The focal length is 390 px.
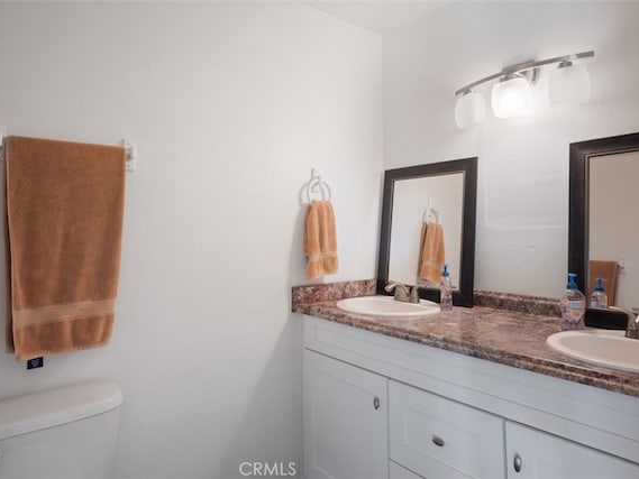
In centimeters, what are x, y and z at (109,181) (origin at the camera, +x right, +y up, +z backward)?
(-74, 21, -137)

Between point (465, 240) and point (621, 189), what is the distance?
61cm

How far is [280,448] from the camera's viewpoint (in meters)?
1.86

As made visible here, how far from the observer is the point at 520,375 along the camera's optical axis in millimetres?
1074

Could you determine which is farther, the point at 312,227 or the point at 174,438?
the point at 312,227

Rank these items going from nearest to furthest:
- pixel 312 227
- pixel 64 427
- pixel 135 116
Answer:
pixel 64 427 < pixel 135 116 < pixel 312 227

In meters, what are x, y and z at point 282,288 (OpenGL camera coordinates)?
(-0.18, -0.24, -1.87)

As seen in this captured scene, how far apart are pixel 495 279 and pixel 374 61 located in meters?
1.40

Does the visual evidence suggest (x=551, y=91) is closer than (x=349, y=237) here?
Yes

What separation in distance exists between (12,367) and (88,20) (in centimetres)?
123

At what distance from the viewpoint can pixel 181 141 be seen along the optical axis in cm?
159

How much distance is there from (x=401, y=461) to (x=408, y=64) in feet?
6.33

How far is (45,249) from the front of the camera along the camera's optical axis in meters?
1.26

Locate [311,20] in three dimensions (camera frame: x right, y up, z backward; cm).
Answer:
(-4, 112, -198)

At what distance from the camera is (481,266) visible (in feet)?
6.00

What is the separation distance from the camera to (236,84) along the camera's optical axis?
1738mm

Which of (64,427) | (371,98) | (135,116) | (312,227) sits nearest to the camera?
(64,427)

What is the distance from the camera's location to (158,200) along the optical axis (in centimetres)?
154

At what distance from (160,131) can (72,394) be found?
99 centimetres

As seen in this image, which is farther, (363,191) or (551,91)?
(363,191)

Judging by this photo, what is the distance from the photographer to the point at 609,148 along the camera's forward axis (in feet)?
4.64

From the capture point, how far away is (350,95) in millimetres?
2139

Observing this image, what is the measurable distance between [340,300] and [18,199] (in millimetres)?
1416
